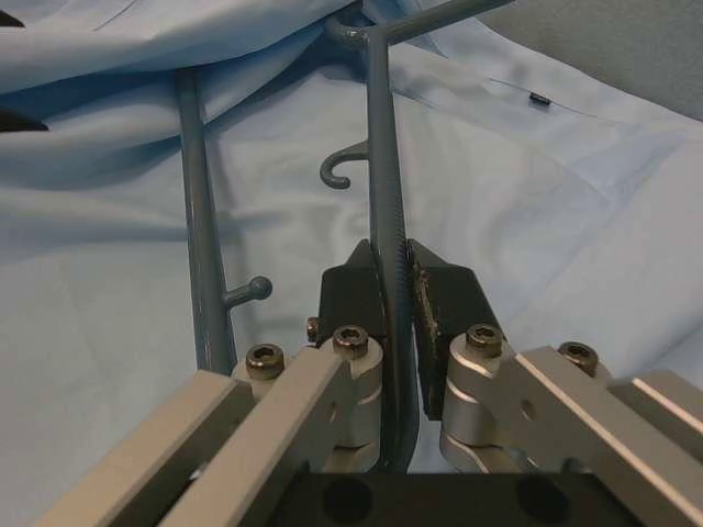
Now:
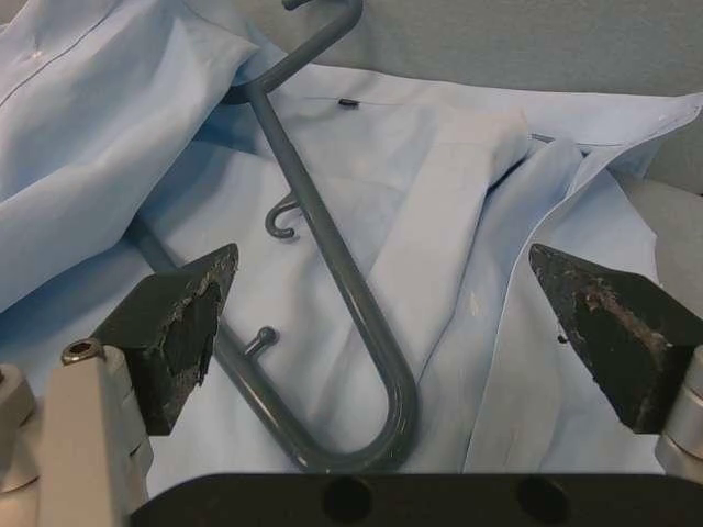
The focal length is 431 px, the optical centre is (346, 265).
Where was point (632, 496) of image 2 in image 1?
on the gripper
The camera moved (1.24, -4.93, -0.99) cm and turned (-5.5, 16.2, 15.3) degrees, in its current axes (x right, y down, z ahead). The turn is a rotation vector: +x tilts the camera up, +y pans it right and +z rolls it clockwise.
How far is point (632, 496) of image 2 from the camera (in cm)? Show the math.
In image 1: it moves with the camera, so can't triangulate
Depth by eye ≈ 4.6 cm
